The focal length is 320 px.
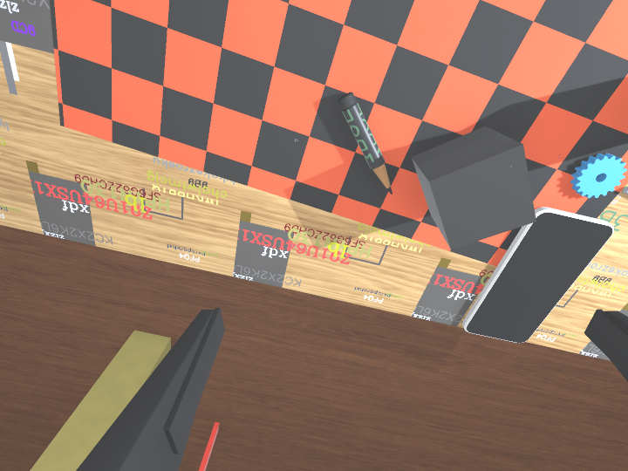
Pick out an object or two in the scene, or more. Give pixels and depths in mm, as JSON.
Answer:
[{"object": "marker", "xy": [364, 137], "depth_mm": 239}, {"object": "phone", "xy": [535, 274], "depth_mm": 294}, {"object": "gear", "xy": [605, 178], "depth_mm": 247}, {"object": "cube", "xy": [476, 186], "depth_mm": 206}]

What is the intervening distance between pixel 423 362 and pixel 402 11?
1.822 metres

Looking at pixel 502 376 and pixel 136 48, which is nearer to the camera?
pixel 136 48

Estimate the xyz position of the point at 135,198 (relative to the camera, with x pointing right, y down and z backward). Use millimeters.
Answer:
(-165, -34, -292)

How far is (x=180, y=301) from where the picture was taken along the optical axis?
163.0 centimetres

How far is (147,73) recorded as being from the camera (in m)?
0.239

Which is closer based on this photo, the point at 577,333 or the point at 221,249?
the point at 221,249

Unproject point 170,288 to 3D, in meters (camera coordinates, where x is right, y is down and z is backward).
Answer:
(-0.722, 0.265, -1.591)

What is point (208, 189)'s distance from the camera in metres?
0.283

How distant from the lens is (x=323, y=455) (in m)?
2.280

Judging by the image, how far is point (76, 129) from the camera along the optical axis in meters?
0.264

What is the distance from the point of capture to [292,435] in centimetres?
217.7

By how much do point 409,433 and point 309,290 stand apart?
2223mm

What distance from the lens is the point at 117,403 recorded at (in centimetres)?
141.8

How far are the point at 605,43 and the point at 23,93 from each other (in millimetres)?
429

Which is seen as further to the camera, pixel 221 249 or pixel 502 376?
pixel 502 376

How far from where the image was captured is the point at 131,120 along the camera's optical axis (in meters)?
0.257

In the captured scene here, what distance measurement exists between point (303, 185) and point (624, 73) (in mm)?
241
